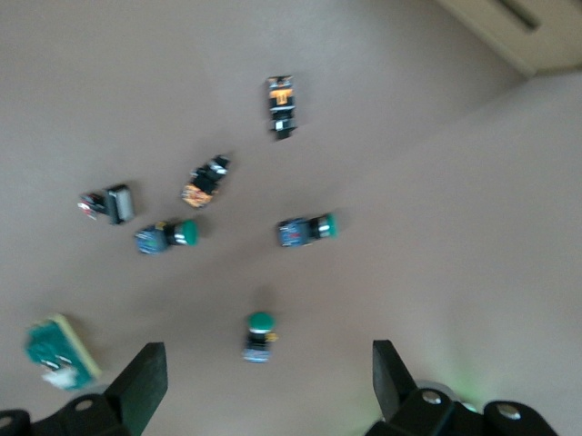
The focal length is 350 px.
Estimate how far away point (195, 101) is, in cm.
45.4
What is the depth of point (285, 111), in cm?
43.5
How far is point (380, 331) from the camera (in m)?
0.588
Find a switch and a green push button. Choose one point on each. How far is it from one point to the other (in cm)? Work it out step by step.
Switch: pixel (59, 353), depth: about 51.7 cm
Green push button: pixel (258, 333), depth: about 54.6 cm
Gap across the image: about 29.4 cm
Depth gap = 54.6 - 51.7 = 2.9 cm
Straight-line distance = sqrt(gap across the image^2 + depth gap^2) = sqrt(29.4^2 + 2.9^2) = 29.5 cm
